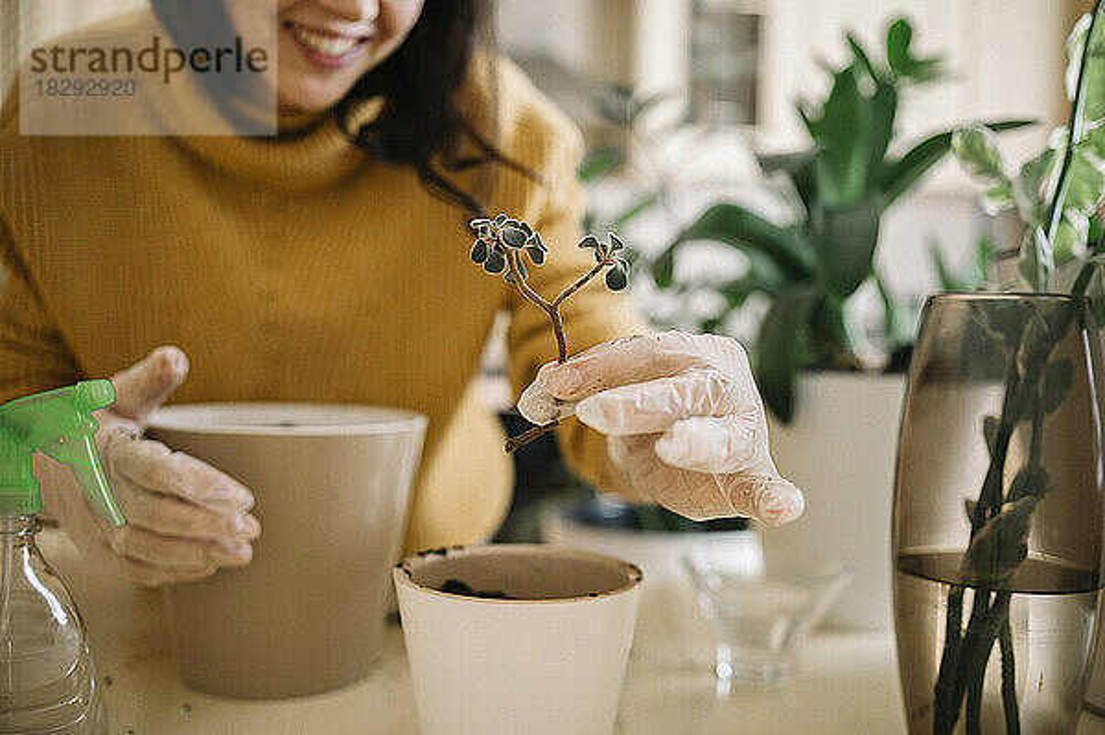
1. Checking: how far is the potted green plant near column 820, row 306 from my camera right now?
A: 1387 millimetres B: 3630 millimetres C: 858 millimetres D: 2244 millimetres
A
2. Does the transparent latex glove near column 673, row 420 sit beyond the 620 millimetres mark from the camera?
A: No B: Yes
B
3. What's the camera depth reading for the small plant seedling near column 512, row 268?
A: 527 millimetres B: 1299 millimetres C: 828 millimetres
C
4. Please report the distance between the lens and the beige ceramic pot near column 297, row 548.
A: 543 millimetres B: 996 millimetres
B
5. Give the 3D distance separating the small plant seedling near column 512, row 268 and the turtleneck collar near column 291, row 151.
A: 286 millimetres B: 439 millimetres
B
6. Depth to the plant stem near column 557, row 330, please.
A: 1677 millimetres B: 3287 millimetres C: 436 millimetres D: 855 millimetres
D
